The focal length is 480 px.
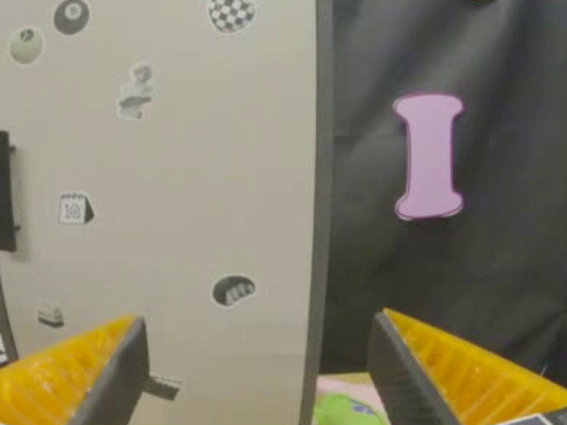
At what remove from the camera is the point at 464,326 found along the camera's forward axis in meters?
1.135

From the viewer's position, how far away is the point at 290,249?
0.491 m

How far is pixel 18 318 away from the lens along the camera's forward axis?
0.513 m

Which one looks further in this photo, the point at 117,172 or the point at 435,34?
the point at 435,34

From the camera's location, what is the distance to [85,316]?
0.510m

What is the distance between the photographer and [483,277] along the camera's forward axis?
3.608 ft

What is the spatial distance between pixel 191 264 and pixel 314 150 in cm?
18.5

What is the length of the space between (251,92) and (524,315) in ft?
3.454

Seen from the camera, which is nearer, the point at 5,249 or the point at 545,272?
the point at 5,249

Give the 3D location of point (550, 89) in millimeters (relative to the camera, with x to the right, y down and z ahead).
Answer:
(651, -315, 991)

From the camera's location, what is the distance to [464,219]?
1066mm

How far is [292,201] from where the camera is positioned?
1.565ft

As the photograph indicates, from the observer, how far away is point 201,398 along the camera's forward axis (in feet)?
1.794

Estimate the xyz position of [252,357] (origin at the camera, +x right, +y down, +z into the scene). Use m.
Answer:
(-0.032, 0.193, 0.529)

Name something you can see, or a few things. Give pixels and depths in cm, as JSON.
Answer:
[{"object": "shoe cabinet", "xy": [175, 147], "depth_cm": 45.9}, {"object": "black handle", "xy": [0, 191], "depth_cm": 46.4}]

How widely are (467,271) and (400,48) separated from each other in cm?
61.8

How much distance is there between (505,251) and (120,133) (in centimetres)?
96.8

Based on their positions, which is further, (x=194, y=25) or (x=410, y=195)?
(x=410, y=195)
